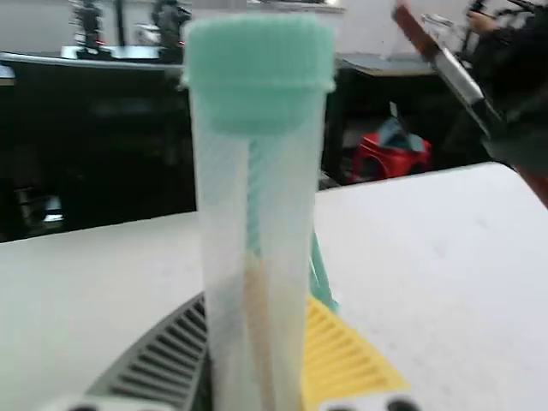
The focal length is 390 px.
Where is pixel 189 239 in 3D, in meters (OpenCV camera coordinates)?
(-0.108, 0.044, 0.492)

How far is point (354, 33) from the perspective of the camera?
215.0 cm

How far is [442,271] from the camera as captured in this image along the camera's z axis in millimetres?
436

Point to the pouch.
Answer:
[258,215]

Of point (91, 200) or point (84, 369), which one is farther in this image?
point (91, 200)

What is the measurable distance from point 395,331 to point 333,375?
0.838ft

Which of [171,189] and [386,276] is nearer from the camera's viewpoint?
[386,276]

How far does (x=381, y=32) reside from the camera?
2.198 m

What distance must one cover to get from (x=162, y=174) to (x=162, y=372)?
0.555 m

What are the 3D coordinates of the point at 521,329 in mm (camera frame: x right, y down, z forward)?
(230, 115, 360)

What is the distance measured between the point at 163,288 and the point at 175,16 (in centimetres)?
95.5

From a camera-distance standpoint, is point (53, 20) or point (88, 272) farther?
point (53, 20)

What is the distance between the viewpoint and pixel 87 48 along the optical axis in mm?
1068

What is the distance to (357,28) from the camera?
7.024 feet

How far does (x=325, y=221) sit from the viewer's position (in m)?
0.531

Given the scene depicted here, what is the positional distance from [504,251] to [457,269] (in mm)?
78

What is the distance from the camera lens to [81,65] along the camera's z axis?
477mm

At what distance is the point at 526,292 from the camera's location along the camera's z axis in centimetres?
40.5
